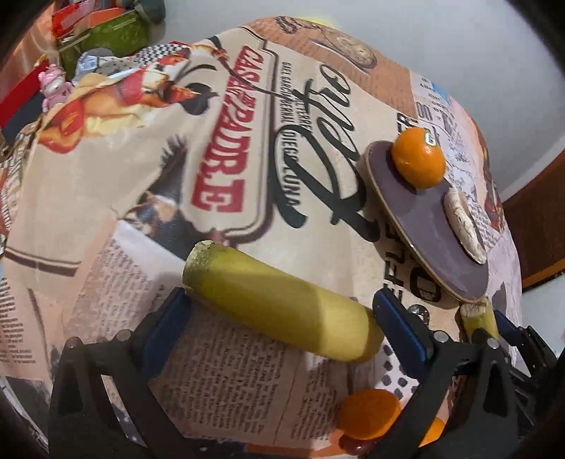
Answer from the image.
Prompt: the depth at pixel (385, 64)?
A. 16.7 centimetres
B. 65.2 centimetres
C. 8.5 centimetres
D. 33.0 centimetres
Response: D. 33.0 centimetres

Prompt: From the camera's point of view, is pixel (356, 96) more than 58 centimetres away?
A. No
B. Yes
Response: A. No

Prompt: How far back from the lens is pixel (337, 241)?
A. 14.8 centimetres
B. 30.5 centimetres
C. 7.1 centimetres
Response: A. 14.8 centimetres

Prompt: What's the camera depth reading for pixel (152, 281)?
A. 5.8 centimetres
B. 10.3 centimetres
Response: B. 10.3 centimetres

Prompt: Pixel (219, 343) closer than 7 centimetres to the lens?
A. No
B. Yes
Response: A. No

Prompt: What's the depth of pixel (165, 159) in this frame?
A. 8.3 centimetres
B. 13.3 centimetres
Response: B. 13.3 centimetres

Prompt: For this image, determine the depth of pixel (299, 320).
A. 2.5 centimetres
B. 9.4 centimetres
C. 6.0 centimetres
D. 3.9 centimetres
Response: B. 9.4 centimetres

Prompt: How far is pixel (385, 64) located from pixel (152, 281)?
A. 28.7 centimetres
B. 53.1 centimetres
Response: B. 53.1 centimetres

